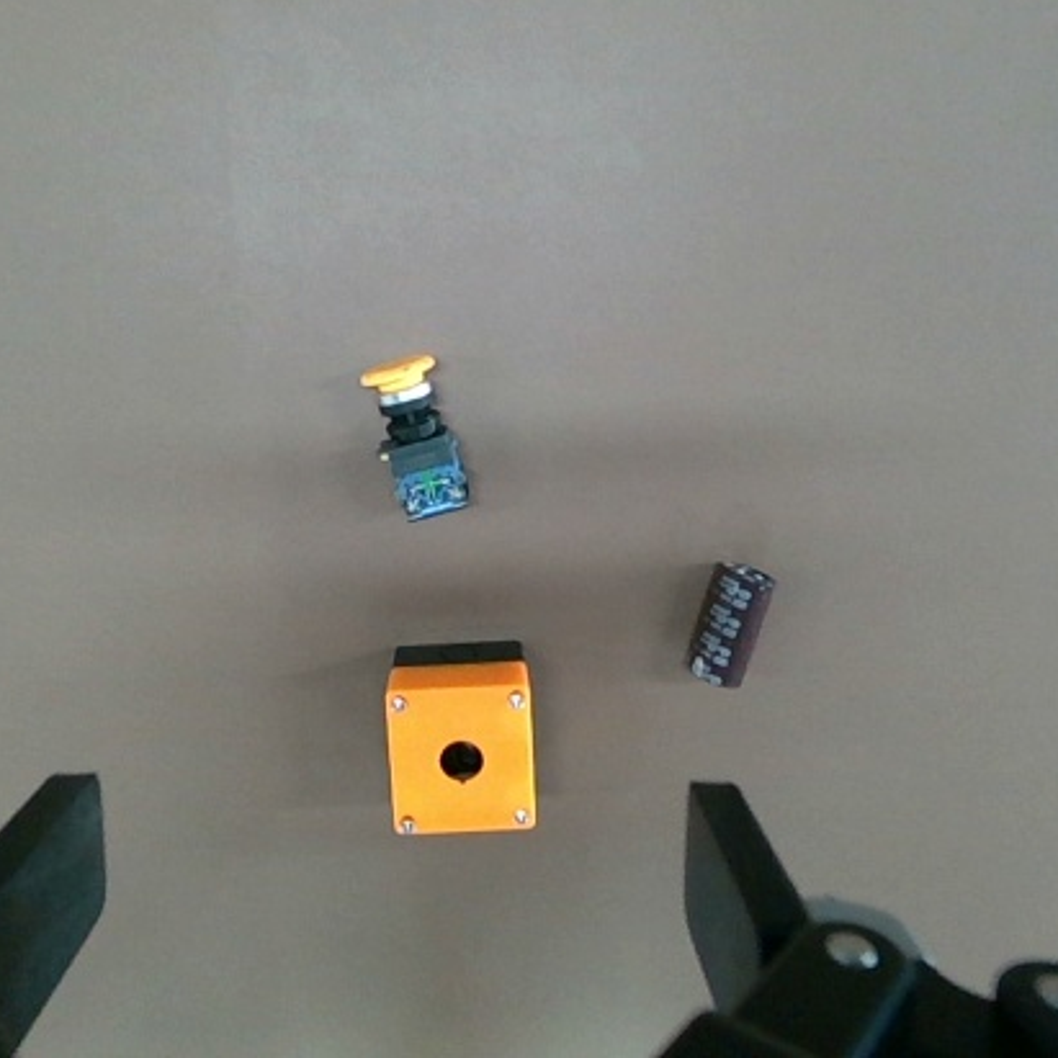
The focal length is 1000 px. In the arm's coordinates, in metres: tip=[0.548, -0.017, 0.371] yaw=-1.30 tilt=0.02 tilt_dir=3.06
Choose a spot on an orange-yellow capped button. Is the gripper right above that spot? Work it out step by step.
Orange-yellow capped button: pixel (415, 444)
Where the gripper would land: (446, 469)
Offset right in the image: about -0.016 m
Offset up in the image: about 0.014 m
Image right, in the arm's axes = (cos(yaw), sin(yaw)) = (cos(-1.30), sin(-1.30)) = (0.267, -0.964)
Image up, in the arm's axes = (-sin(yaw), cos(yaw)) = (0.964, 0.267)
Move = offset right * image right + offset up * image up = -0.016 * (0.267, -0.964) + 0.014 * (0.964, 0.267) = (0.009, 0.019) m
New position = tip + move = (0.548, -0.017) + (0.009, 0.019) = (0.557, 0.002) m
Distance to move = sqrt(0.009^2 + 0.019^2) = 0.021 m
Lined up (within 0.02 m)? 0.021 >= 0.02, so no
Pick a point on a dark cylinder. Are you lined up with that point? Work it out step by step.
Dark cylinder: pixel (734, 624)
Where the gripper would land: (446, 469)
Offset right in the image: about 0.150 m
Offset up in the image: about -0.084 m
Image right, in the arm's axes = (cos(yaw), sin(yaw)) = (cos(-1.30), sin(-1.30)) = (0.267, -0.964)
Image up, in the arm's axes = (-sin(yaw), cos(yaw)) = (0.964, 0.267)
Move = offset right * image right + offset up * image up = 0.150 * (0.267, -0.964) + (-0.084) * (0.964, 0.267) = (-0.041, -0.167) m
New position = tip + move = (0.548, -0.017) + (-0.041, -0.167) = (0.507, -0.184) m
Distance to move = sqrt((-0.041)^2 + (-0.167)^2) = 0.172 m
Lined up (within 0.02 m)? 0.172 >= 0.02, so no
